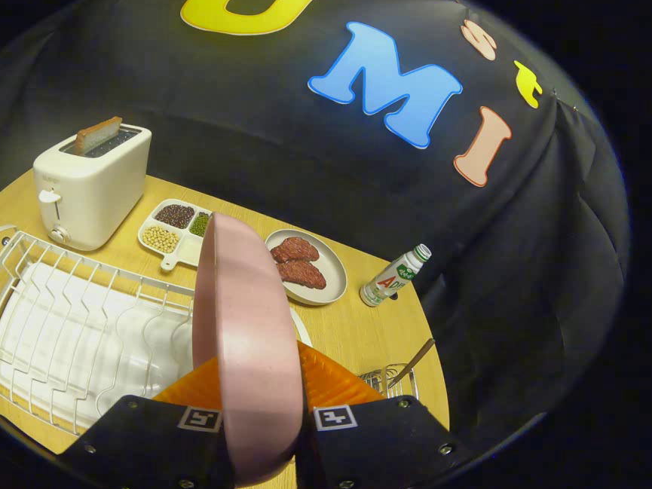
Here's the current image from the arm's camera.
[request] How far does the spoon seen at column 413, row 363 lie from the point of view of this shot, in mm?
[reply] 327 mm
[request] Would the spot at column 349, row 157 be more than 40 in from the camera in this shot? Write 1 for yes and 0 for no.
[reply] 0
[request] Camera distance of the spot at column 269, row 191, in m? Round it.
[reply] 0.61 m
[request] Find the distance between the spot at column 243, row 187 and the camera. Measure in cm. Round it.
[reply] 58 cm
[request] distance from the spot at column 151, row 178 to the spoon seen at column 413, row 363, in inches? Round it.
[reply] 27 in
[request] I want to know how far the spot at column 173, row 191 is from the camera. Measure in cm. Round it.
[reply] 48 cm
